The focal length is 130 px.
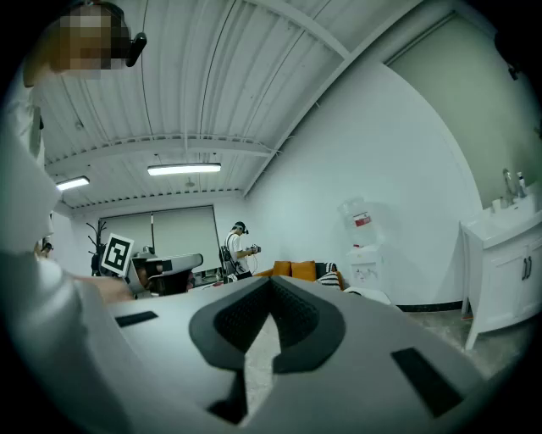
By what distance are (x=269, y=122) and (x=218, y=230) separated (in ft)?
9.660

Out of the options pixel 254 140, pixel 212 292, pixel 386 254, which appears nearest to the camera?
pixel 212 292

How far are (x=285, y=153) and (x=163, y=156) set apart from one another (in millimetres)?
2276

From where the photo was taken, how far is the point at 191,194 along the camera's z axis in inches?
133.16

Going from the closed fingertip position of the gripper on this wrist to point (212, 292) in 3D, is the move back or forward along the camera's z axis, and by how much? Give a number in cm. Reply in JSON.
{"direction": "back", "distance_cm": 3.6}

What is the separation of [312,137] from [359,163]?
2.730 ft

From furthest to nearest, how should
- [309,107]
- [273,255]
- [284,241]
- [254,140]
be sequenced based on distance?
[273,255]
[284,241]
[254,140]
[309,107]

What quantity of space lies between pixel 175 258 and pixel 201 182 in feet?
11.249

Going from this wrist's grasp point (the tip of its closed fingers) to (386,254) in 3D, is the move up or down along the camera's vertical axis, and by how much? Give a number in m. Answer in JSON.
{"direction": "down", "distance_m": 0.340}

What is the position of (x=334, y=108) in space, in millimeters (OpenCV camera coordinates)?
(824, -1368, 1266)

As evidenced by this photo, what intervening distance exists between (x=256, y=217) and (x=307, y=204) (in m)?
2.018

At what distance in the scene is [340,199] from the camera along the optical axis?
1445 mm

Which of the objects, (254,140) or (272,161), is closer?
(254,140)

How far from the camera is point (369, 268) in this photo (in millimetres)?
909

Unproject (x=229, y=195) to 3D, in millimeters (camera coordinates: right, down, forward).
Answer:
(-1292, -614, 3938)

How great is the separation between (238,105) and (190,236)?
3.308 metres

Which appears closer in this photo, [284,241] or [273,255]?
[284,241]

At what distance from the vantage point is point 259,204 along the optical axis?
3.411m

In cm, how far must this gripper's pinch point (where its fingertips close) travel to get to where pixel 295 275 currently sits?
199.8

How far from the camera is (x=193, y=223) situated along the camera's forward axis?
335.7cm

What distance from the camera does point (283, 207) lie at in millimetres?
2515

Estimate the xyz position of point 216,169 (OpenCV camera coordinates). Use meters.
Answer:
(-0.956, -0.805, 2.087)

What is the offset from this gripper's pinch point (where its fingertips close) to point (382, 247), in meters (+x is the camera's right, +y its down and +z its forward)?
(1.031, 0.245, 0.820)

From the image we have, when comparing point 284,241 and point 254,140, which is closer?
point 254,140

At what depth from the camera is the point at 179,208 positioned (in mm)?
3278

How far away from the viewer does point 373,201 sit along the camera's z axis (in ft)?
3.599

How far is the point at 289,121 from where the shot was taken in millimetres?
1744
